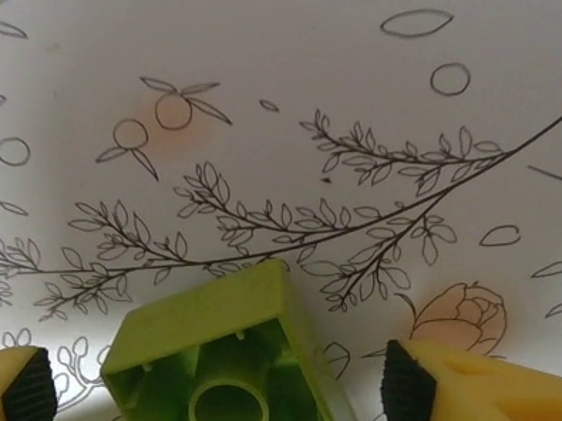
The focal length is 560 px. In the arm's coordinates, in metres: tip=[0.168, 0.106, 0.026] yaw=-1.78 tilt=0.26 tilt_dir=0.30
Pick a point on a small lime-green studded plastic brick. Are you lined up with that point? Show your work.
Small lime-green studded plastic brick: pixel (211, 342)
Going straight down, the gripper lands at: (218, 369)
Error right in the image ≈ -0.001 m
Error up in the image ≈ 0.004 m
Image right, in the arm's axes = (cos(yaw), sin(yaw)) = (cos(-1.78), sin(-1.78)) = (-0.208, -0.978)
Image up, in the arm's axes = (-sin(yaw), cos(yaw)) = (0.978, -0.208)
Move = error right × image right + error up × image up = -0.001 × (-0.208, -0.978) + 0.004 × (0.978, -0.208) = (0.004, 0.000) m
New position = tip + move = (0.168, 0.106) + (0.004, 0.000) = (0.172, 0.106) m
Distance to move = √(0.004² + 0.000²) = 0.004 m
Lined up (within 0.02 m)? 0.004 < 0.02, so yes
